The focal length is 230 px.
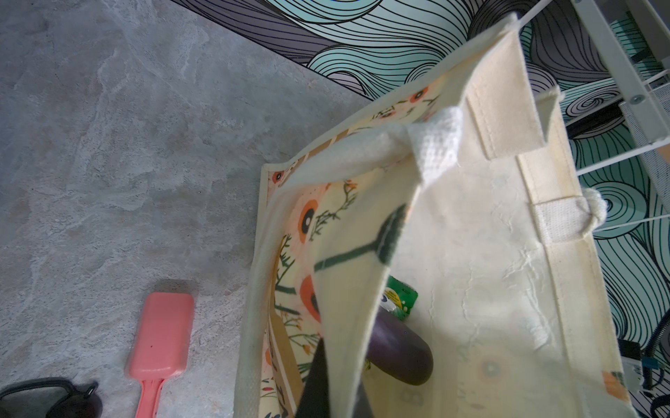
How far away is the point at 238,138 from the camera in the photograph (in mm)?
376

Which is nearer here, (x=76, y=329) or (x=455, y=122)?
(x=455, y=122)

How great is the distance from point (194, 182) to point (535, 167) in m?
0.385

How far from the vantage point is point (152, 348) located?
0.230m

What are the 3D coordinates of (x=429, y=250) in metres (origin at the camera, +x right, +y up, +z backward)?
(0.122, -0.041, -0.287)

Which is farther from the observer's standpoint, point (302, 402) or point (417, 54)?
point (417, 54)

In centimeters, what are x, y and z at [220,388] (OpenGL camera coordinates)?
(-12.6, -18.7, -27.0)

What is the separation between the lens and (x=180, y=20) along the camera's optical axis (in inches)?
15.36

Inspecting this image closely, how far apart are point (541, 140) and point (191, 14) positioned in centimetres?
53.1

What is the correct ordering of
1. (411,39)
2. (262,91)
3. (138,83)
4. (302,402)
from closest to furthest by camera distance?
(302,402) → (138,83) → (262,91) → (411,39)

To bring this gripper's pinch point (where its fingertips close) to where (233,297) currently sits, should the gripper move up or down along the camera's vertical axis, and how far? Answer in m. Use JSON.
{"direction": "down", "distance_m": 0.049}

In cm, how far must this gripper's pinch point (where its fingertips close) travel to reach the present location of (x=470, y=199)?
22.3

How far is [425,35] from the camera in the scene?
0.477 metres

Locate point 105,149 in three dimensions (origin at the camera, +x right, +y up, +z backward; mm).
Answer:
(-273, 75, -287)

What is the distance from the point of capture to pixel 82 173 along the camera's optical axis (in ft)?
0.884

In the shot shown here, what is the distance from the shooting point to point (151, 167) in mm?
304

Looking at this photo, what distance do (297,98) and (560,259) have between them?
449 mm

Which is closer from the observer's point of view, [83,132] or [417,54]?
[83,132]

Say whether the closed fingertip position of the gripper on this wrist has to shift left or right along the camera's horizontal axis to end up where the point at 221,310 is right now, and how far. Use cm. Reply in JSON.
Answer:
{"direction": "left", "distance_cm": 13.4}

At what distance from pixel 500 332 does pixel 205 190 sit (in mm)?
399

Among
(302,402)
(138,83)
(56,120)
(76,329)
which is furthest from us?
(138,83)

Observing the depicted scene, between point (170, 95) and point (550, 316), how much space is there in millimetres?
537

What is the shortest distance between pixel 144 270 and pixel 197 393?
0.467ft

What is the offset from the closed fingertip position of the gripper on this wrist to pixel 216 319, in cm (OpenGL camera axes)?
(-13.8, -6.9, -19.4)

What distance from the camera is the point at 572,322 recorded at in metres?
0.225

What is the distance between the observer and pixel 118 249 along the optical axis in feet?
0.868

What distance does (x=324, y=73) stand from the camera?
1.782 ft
